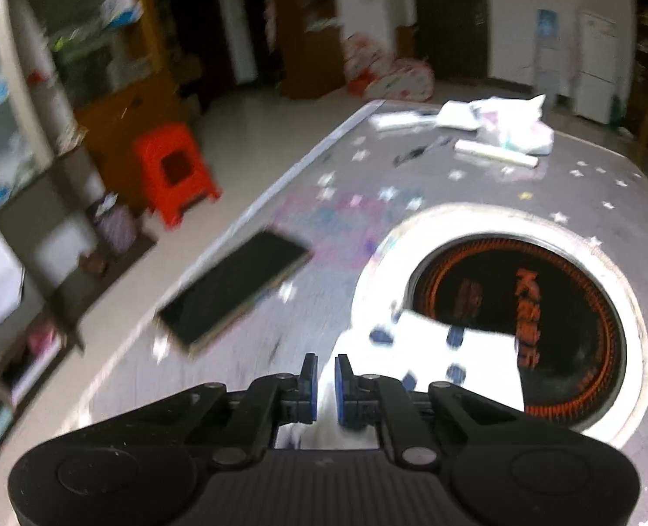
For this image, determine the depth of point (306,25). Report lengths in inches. Roughly 109.5 inches.
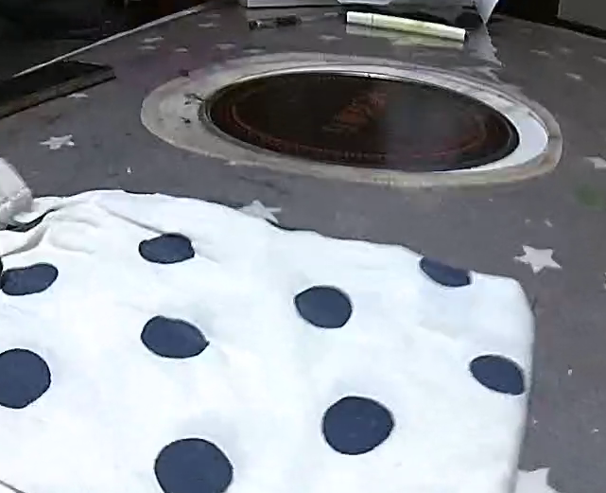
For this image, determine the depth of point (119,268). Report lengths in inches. Roughly 9.6 inches.
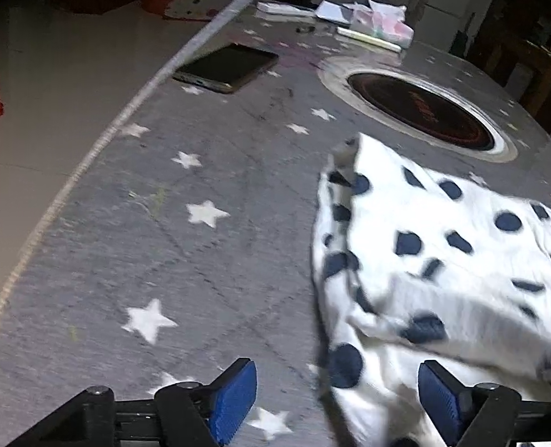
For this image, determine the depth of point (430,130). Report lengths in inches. Roughly 19.7 inches.
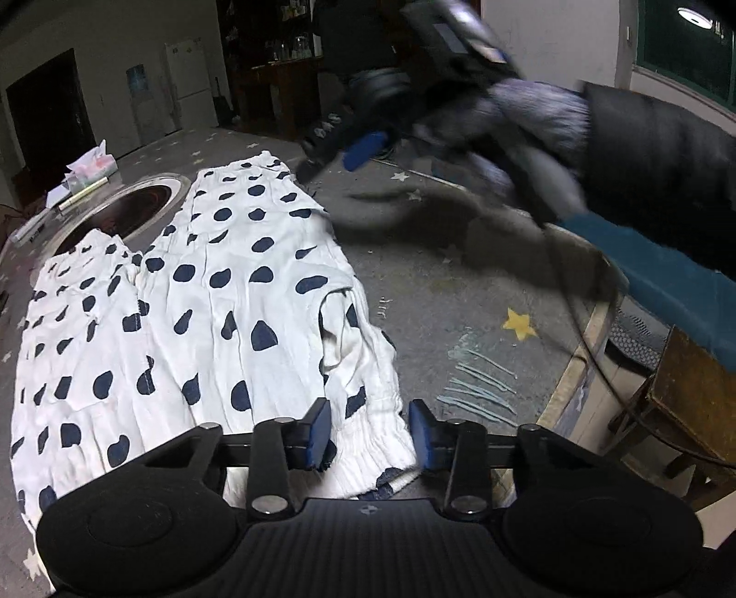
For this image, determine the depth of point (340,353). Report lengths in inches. Roughly 7.3 inches.
